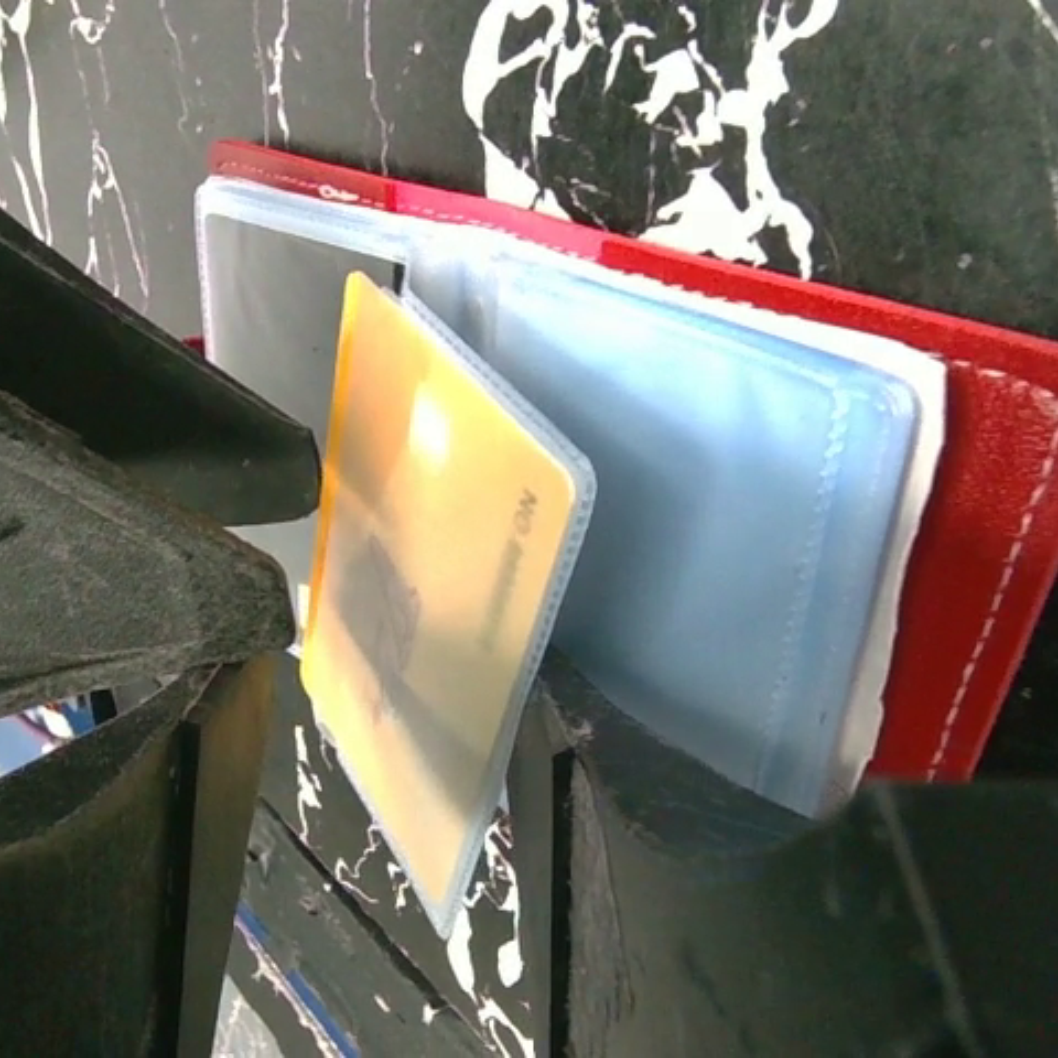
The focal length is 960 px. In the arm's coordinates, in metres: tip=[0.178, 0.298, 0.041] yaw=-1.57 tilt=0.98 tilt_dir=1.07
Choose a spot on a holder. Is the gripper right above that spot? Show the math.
Holder: at (430, 552)
Going straight down, the gripper lands at: (390, 647)
Gap right in the picture ≈ 0.009 m
Gap up in the picture ≈ 0.020 m
Picture right, in the arm's axes = (cos(yaw), sin(yaw)) = (cos(-1.57), sin(-1.57)) = (0.001, -1.000)
Picture up, in the arm's axes = (-sin(yaw), cos(yaw)) = (1.000, 0.001)
Move = gap right × picture right + gap up × picture up = 0.009 × (0.001, -1.000) + 0.020 × (1.000, 0.001) = (0.020, -0.009) m
New position = tip + move = (0.178, 0.298) + (0.020, -0.009) = (0.198, 0.289) m
Distance to move = √(0.020² + (-0.009)²) = 0.022 m
Lined up (within 0.02 m)? 0.022 ≥ 0.02, so no
